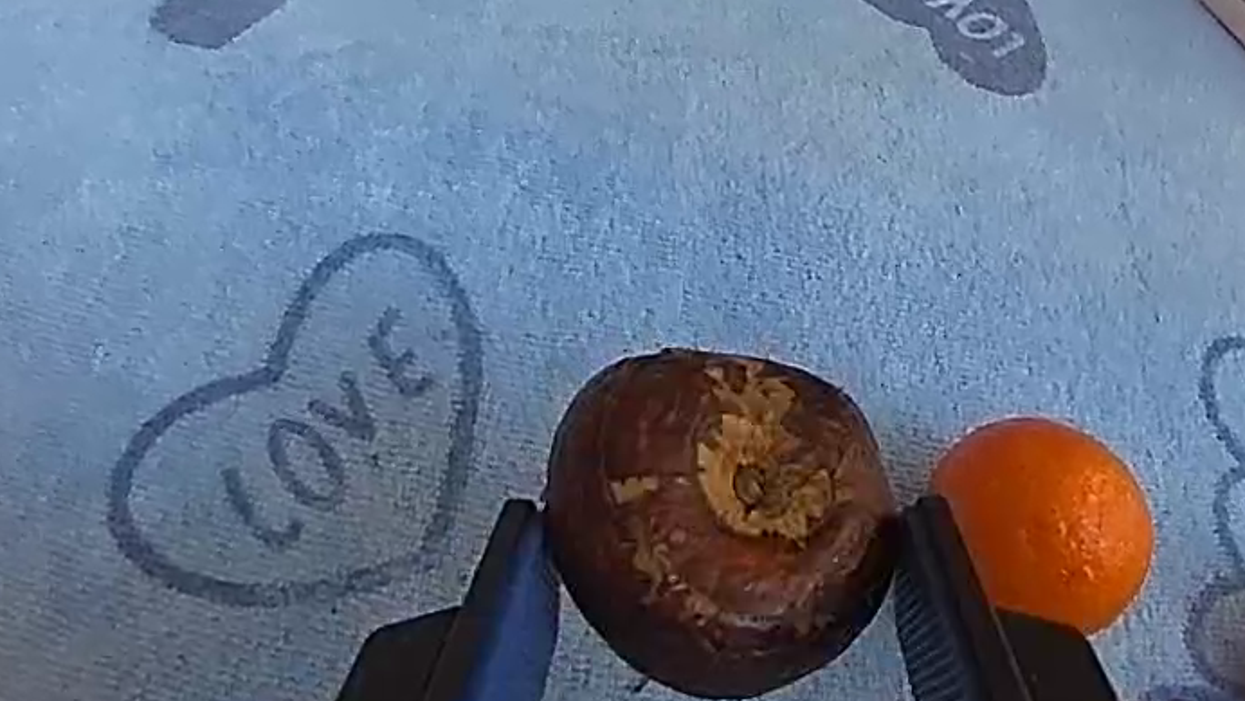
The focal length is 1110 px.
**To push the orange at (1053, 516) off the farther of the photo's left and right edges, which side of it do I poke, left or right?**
right

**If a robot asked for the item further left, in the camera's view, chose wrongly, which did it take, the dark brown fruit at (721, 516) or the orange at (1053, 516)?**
the orange

